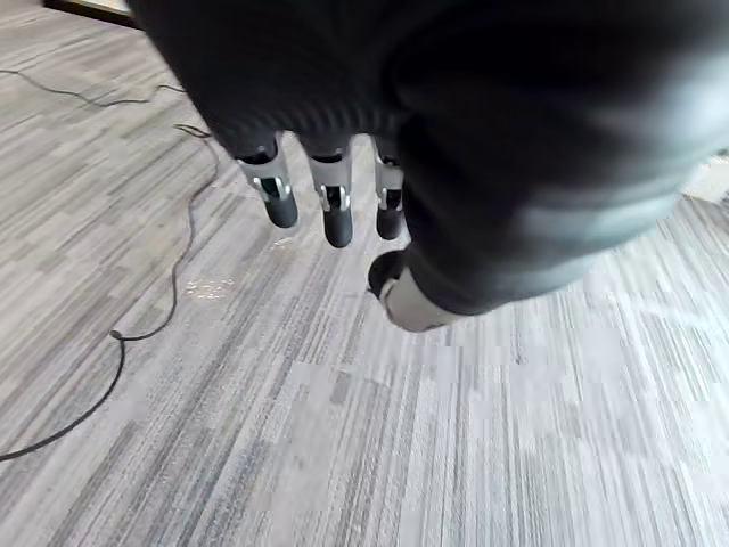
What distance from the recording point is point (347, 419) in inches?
24.52

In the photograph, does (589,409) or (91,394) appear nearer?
(91,394)

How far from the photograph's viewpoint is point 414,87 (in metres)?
0.052

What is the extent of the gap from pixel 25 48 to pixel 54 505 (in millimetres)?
1349

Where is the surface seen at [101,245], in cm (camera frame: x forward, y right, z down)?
(72.3, -57.2, -8.4)

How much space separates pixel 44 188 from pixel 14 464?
62.0cm

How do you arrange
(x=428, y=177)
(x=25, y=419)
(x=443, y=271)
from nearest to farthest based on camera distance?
(x=428, y=177), (x=443, y=271), (x=25, y=419)

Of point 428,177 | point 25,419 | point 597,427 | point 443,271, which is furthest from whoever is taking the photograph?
point 597,427

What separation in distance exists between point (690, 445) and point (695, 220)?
1.185m

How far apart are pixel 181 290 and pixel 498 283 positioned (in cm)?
75.8

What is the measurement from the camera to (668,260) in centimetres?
121.4

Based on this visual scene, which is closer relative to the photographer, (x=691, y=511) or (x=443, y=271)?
(x=443, y=271)

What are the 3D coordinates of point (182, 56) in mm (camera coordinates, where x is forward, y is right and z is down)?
(57, -32, -38)

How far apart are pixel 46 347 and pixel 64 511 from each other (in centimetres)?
27.6

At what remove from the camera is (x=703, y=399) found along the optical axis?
0.856 metres

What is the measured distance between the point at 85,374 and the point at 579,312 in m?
1.118

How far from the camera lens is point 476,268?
0.308 feet

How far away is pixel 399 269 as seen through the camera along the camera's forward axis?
0.188 meters

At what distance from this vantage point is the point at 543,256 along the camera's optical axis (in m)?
0.076

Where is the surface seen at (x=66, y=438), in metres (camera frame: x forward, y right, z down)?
(0.524, -0.472, 0.235)

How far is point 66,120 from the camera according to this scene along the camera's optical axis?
0.944 meters

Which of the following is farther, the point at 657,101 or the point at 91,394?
the point at 91,394

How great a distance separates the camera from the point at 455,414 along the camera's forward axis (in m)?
0.674
